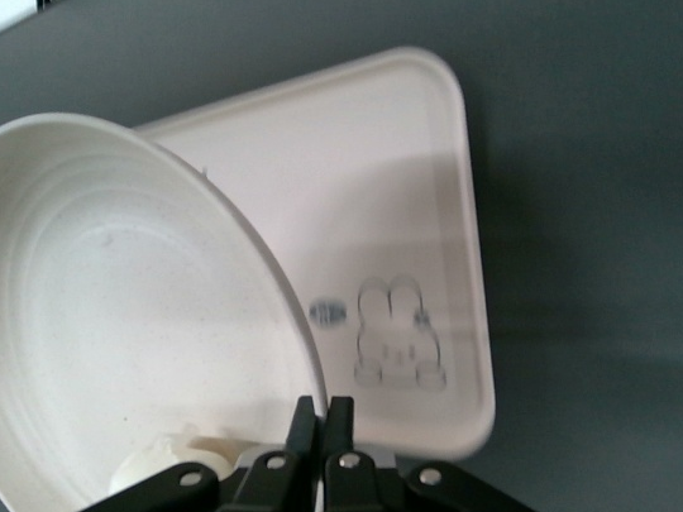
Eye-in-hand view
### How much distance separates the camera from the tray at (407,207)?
27.2 cm

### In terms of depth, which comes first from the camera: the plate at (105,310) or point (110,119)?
the plate at (105,310)

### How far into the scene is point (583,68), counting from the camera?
22.4 cm

